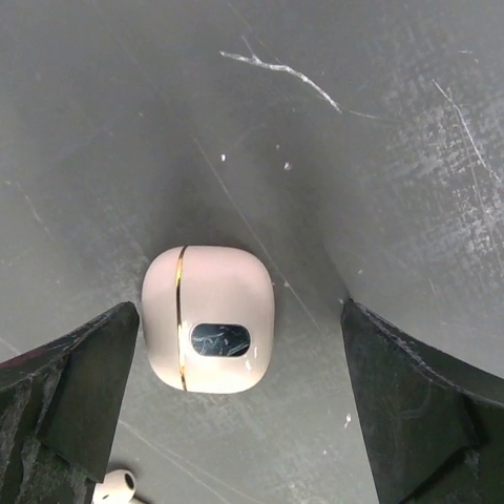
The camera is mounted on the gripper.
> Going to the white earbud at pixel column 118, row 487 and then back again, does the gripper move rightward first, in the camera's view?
no
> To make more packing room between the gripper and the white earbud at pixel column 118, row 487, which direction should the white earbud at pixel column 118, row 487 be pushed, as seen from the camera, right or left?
left
